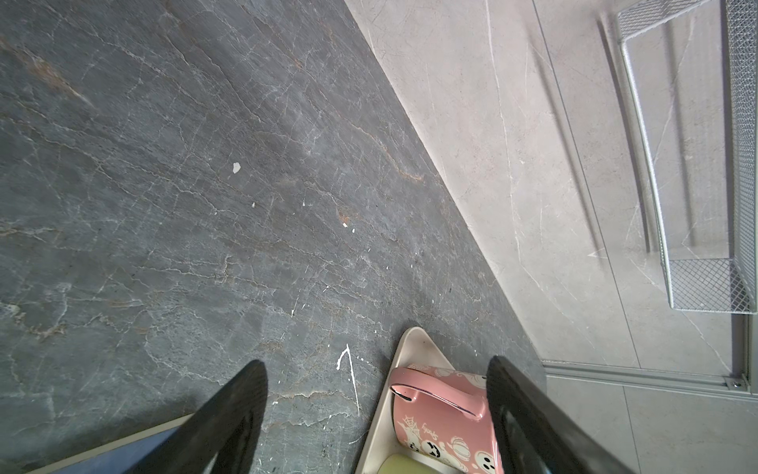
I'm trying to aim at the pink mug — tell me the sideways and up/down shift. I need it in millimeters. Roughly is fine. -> Right 64 millimeters, down 193 millimeters.
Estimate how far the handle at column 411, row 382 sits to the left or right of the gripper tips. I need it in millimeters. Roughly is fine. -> Right 34 millimeters.
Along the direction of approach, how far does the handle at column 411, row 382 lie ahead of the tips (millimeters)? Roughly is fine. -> 113 millimeters.
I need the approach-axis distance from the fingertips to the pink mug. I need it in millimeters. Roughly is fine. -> 101 millimeters.
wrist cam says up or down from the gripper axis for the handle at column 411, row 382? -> Down.
